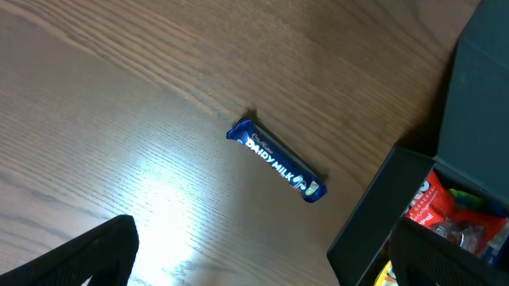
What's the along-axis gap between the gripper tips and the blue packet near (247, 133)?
I'd say 228 millimetres.
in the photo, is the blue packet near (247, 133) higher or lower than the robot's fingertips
In the photo, the blue packet near (247, 133) appears higher than the robot's fingertips.
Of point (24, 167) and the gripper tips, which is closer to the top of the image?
Point (24, 167) is nearer the top of the image than the gripper tips.
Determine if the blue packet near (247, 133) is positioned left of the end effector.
Yes
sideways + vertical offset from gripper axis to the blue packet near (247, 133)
Go 17 millimetres left and 74 millimetres down.
